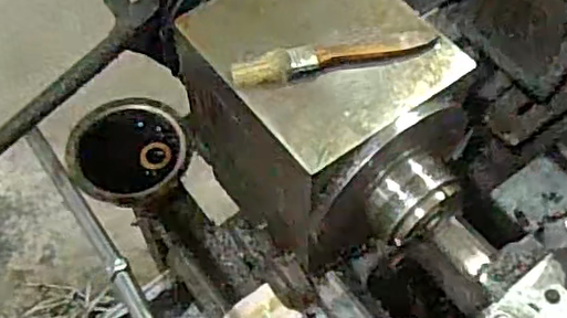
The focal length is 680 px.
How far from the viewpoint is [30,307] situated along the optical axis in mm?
1452

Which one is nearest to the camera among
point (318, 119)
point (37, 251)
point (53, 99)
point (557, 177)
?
point (318, 119)

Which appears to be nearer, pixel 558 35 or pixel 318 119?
pixel 318 119

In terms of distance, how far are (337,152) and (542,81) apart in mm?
311

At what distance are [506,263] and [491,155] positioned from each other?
25.1 centimetres

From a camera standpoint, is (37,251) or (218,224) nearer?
(218,224)

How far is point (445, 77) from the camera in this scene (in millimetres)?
492

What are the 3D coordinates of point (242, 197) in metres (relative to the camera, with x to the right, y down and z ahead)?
(-0.039, 0.037, 0.653)

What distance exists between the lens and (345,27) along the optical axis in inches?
20.14

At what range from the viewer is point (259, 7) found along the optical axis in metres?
0.527

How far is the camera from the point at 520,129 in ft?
2.356

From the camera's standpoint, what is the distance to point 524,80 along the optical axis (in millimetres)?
691

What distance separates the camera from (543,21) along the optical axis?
24.44 inches

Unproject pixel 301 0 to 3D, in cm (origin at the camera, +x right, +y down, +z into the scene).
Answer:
(1.4, -12.3, 52.8)

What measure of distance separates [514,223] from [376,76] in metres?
0.640

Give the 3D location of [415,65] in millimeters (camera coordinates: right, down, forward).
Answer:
(96, -68, 495)

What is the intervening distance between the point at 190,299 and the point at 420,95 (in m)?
0.407

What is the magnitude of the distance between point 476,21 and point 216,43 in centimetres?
32.4

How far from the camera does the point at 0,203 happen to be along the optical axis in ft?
5.311

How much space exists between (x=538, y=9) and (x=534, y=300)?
0.275 meters

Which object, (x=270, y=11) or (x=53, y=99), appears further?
(x=53, y=99)

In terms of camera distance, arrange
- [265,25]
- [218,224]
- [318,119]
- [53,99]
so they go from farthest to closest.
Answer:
[218,224] → [53,99] → [265,25] → [318,119]

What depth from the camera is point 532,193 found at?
109.0 centimetres
